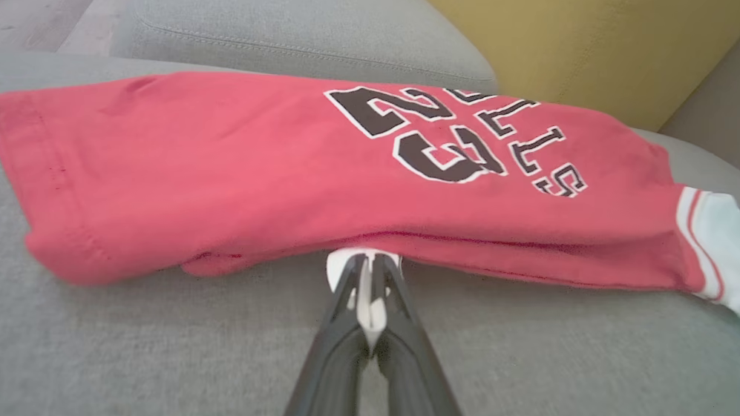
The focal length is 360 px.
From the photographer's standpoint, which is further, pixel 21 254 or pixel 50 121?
pixel 50 121

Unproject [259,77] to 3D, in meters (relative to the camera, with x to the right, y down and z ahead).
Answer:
(-0.062, -0.073, 0.207)

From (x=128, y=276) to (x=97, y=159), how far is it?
0.060 m

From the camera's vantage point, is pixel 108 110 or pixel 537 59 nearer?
pixel 108 110

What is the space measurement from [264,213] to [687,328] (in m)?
0.230

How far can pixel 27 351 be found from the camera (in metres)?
0.105

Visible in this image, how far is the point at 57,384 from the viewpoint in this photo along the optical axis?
10.1 cm

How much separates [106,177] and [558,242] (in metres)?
0.198

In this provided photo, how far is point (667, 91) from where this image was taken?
0.604 metres

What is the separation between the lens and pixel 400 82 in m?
0.521

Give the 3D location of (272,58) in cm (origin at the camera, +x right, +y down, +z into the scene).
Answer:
(-11.7, -18.0, 44.9)

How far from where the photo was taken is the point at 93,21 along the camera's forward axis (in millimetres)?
1092

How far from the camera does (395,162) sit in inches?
6.65

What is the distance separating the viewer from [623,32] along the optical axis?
1.667 feet

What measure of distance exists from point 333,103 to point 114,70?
168mm

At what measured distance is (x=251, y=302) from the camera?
136mm

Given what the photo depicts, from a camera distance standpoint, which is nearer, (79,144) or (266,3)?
(79,144)

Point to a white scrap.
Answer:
(338,263)
